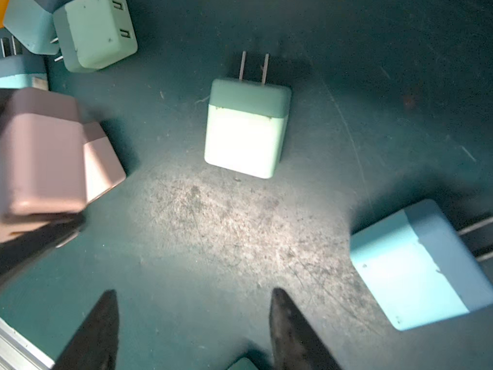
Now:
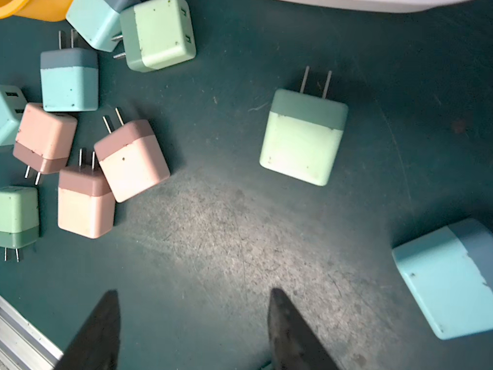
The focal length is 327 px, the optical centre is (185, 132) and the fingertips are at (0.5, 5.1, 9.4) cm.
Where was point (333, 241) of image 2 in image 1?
[291, 232]
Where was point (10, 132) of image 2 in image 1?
out of view
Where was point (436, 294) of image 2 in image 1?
[389, 285]
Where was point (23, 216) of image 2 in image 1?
out of view
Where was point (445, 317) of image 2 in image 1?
[400, 308]
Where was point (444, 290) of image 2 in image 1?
[397, 280]
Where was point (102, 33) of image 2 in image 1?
[39, 36]
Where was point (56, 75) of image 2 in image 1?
[1, 84]
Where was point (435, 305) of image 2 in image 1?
[388, 296]
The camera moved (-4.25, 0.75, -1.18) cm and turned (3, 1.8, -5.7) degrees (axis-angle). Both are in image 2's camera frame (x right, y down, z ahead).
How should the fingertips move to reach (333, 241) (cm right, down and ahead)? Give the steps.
Same point in image 1: (291, 232)
Lens distortion: small
With the camera's turn undone = (291, 232) rotated by (-3, -1.8, 5.7) degrees = (270, 260)
Disparity in x = 270 - 333 = -63 px
Pixels from centre = 270 - 185 = 85 px
Depth = (focal length × move right - pixels from centre × move ahead) / disparity = (327 × (-4.25) - 85 × (-1.18)) / (-63) = (-1389.75 - (-100.3)) / (-63) = -1289.45 / (-63) = 20.5 cm
Right of the camera ≈ 9.3 cm
Down from the camera ≈ 6.4 cm
Offset = (right, down, depth) - fingertips = (9.3, 6.4, 20.5) - (0.5, 5.1, 9.4) = (8.8, 1.3, 11.1) cm
Between the fingers? no
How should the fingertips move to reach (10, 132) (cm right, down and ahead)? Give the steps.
Same point in image 1: out of view, so can't triangulate
Estimated depth ≈ 28.3 cm
Right of the camera = (x - centre x) × depth / focal length = (10 - 185) × 28.3 / 327 = -15.1 cm
Down from the camera = (y - centre y) × depth / focal length = (132 - 132) × 28.3 / 327 = 0.0 cm
Offset = (right, down, depth) - fingertips = (-15.1, 0.0, 28.3) - (0.5, 5.1, 9.4) = (-15.6, -5.1, 18.9) cm
Between the fingers? no
